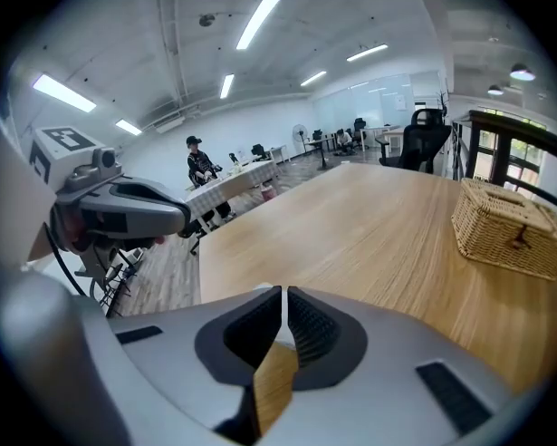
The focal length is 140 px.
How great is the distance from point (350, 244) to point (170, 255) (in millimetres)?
3163

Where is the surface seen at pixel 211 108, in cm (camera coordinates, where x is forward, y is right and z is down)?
(370.5, -240.0, -402.8)

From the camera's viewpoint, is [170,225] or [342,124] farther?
[342,124]

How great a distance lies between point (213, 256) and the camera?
0.368 metres

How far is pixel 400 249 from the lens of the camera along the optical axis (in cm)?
20.1

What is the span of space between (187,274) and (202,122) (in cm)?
521.8

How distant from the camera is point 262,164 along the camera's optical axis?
178.5 centimetres

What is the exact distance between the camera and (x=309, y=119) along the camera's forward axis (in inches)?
230.89

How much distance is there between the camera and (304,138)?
606.9 cm

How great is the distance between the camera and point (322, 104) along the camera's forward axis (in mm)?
4927

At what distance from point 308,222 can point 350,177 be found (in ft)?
1.120

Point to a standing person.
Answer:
(199, 161)

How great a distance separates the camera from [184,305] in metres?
1.275

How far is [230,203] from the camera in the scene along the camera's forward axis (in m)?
3.590

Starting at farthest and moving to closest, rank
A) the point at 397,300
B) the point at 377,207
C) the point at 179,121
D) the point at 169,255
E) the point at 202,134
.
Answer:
1. the point at 202,134
2. the point at 179,121
3. the point at 169,255
4. the point at 377,207
5. the point at 397,300

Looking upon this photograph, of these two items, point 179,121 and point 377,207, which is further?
point 179,121

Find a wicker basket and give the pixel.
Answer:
(510, 231)

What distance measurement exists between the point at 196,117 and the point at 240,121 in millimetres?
1716

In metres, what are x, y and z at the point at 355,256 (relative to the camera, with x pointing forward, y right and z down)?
(0.230, 0.143, 0.064)
